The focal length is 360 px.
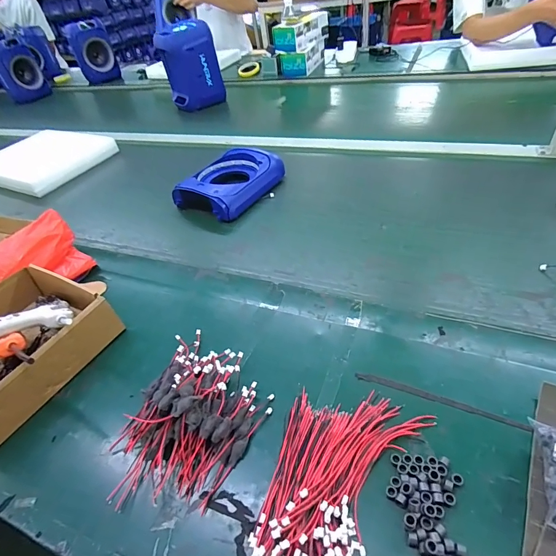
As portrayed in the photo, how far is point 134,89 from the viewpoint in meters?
1.541

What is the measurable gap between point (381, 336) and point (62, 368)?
42.3 centimetres

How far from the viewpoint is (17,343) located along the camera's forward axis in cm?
46.7

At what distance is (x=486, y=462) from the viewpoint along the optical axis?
35.1 centimetres

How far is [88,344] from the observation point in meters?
0.502

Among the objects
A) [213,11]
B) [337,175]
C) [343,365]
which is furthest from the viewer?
[213,11]

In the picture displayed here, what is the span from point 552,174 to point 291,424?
74.0cm

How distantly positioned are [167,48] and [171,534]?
1.240 meters

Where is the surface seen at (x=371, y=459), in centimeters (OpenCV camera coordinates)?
(9.4, 18.3, 36.4)

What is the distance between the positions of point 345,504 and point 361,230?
0.454 m

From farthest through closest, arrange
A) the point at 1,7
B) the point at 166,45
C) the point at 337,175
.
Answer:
the point at 1,7 → the point at 166,45 → the point at 337,175

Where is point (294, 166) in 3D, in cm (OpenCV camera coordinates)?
(4.1, -26.8, 86.6)

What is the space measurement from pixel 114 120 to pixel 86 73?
0.663ft

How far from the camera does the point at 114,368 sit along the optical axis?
503 millimetres

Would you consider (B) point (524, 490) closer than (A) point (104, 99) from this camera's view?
Yes

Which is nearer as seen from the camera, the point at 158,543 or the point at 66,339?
the point at 158,543

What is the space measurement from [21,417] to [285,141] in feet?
2.574

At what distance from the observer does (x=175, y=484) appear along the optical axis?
0.368m

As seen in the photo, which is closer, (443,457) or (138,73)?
(443,457)

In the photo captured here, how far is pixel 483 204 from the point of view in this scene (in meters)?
0.795

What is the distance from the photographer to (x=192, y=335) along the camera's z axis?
20.30 inches

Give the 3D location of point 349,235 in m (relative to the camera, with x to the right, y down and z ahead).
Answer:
(0.129, -0.077, 0.657)

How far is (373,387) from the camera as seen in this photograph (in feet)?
1.399
